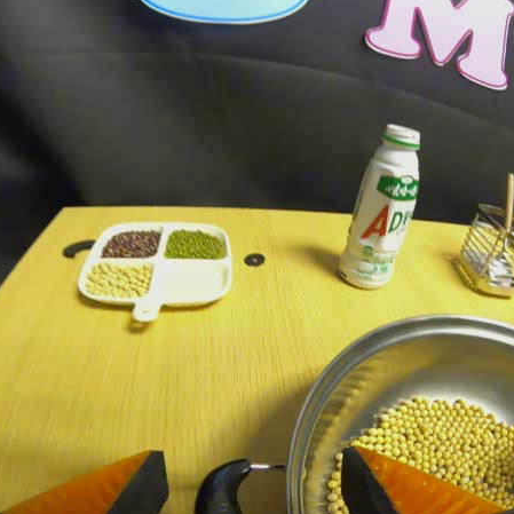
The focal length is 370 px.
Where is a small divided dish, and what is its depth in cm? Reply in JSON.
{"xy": [186, 279], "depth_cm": 35.7}
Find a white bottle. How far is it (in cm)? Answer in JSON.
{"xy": [389, 180], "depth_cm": 32.6}
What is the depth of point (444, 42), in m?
0.457
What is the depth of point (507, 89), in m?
0.521
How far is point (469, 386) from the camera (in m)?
0.254
